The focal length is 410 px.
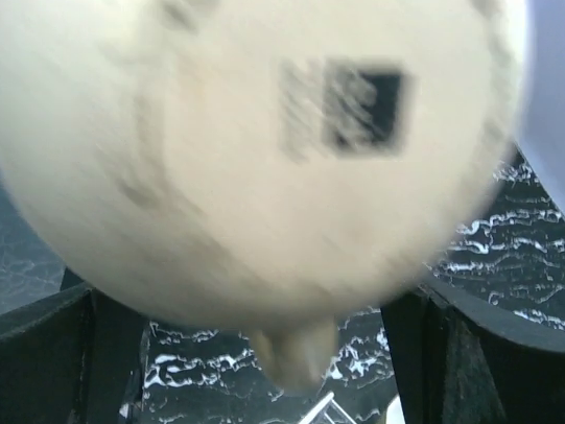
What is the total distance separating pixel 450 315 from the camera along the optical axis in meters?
0.090

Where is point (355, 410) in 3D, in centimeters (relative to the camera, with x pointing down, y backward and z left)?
(24.5, -50.0, -9.0)

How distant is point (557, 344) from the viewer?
0.066 m

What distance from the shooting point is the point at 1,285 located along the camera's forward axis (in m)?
0.583

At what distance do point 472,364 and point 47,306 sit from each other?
96 mm

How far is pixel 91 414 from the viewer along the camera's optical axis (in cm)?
11.1

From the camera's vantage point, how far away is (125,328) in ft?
0.417

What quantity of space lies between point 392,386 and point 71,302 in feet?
1.655

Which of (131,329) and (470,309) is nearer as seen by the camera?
(470,309)

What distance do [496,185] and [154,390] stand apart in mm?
672

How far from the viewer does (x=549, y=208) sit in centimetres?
73.1

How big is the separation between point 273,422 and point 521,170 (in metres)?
0.654

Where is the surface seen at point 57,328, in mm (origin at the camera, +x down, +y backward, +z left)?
(26, -93, 51)

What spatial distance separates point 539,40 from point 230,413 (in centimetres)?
87.5

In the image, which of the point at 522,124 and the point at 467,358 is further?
the point at 522,124

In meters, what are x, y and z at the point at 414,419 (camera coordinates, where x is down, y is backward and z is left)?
(0.056, -0.109, -0.036)

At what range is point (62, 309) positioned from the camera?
0.095 meters

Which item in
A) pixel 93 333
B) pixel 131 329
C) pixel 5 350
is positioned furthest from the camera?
pixel 131 329

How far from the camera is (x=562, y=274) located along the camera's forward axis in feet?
2.110

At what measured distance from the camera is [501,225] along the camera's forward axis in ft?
2.295

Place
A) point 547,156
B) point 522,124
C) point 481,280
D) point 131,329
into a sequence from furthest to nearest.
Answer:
1. point 522,124
2. point 547,156
3. point 481,280
4. point 131,329

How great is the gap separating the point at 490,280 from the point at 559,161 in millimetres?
309

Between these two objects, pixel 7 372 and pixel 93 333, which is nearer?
pixel 7 372
